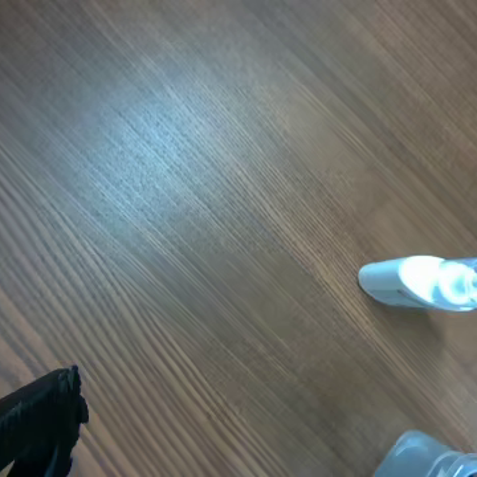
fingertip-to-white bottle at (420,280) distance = 20.6 cm
